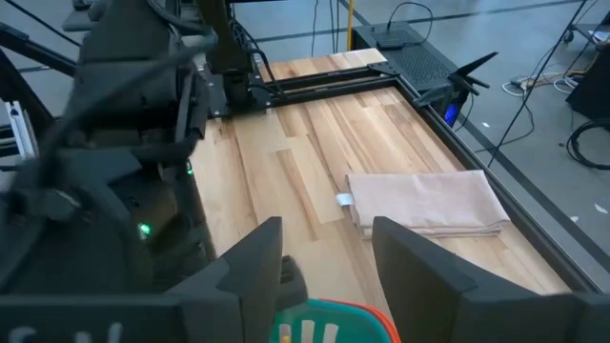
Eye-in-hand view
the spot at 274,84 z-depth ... 70.2cm
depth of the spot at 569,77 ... 228.9cm
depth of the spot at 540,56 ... 251.7cm
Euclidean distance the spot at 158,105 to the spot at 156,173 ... 4.4cm
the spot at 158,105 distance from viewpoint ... 19.0cm
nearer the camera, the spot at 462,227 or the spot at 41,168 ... The spot at 41,168
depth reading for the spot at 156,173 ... 17.9cm
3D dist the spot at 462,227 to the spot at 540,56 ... 287.3cm
